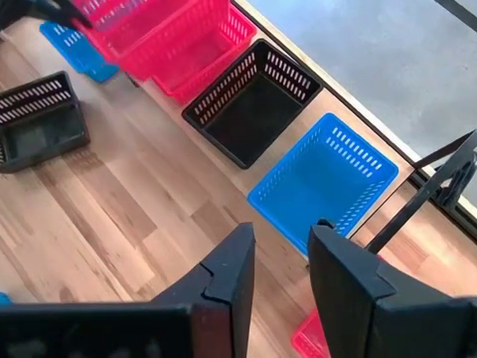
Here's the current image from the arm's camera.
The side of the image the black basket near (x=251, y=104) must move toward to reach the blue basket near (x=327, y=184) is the right.
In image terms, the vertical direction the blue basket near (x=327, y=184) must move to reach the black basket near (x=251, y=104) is up.
